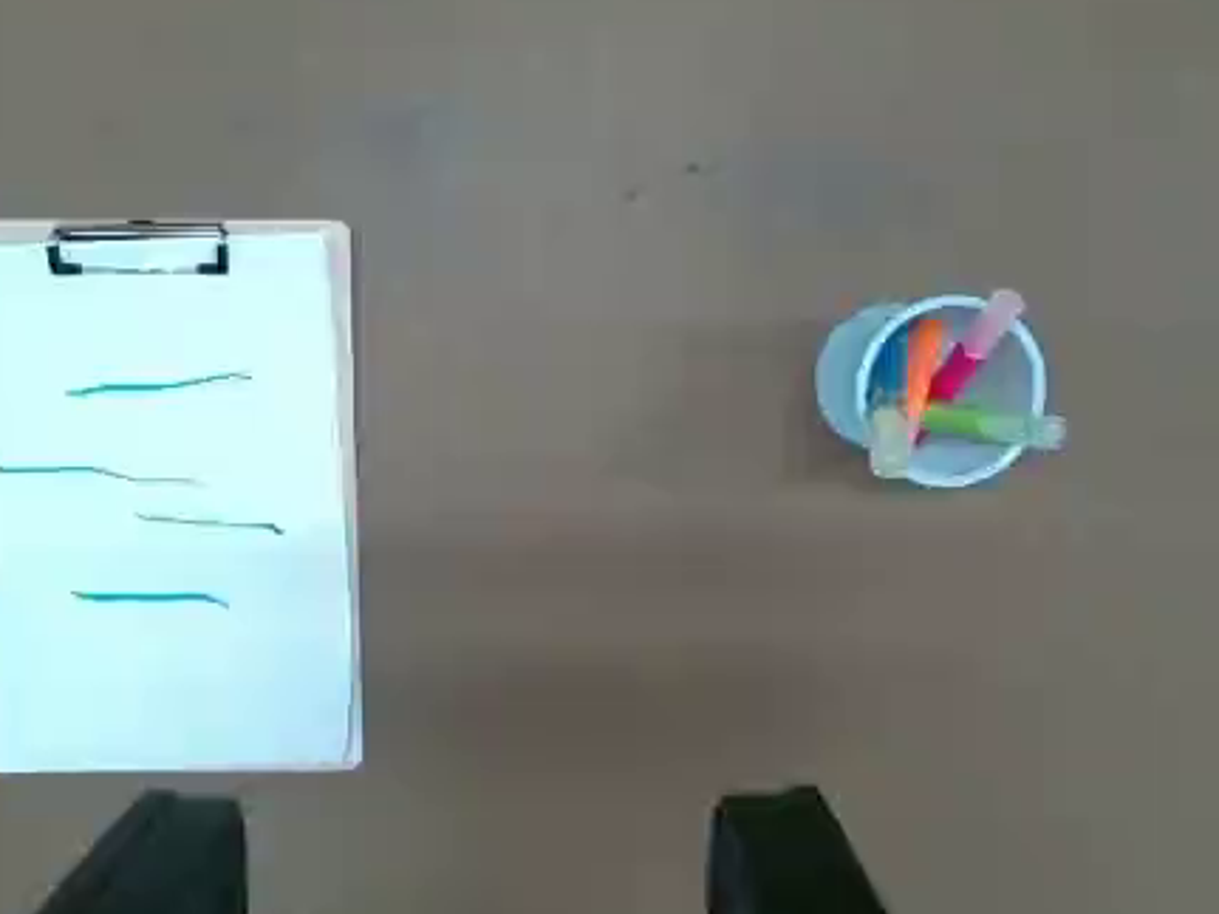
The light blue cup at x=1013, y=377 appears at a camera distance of 531 mm.
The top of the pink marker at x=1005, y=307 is 96 mm above the work surface.
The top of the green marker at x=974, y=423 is 101 mm above the work surface.
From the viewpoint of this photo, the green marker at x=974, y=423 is 524 mm away.
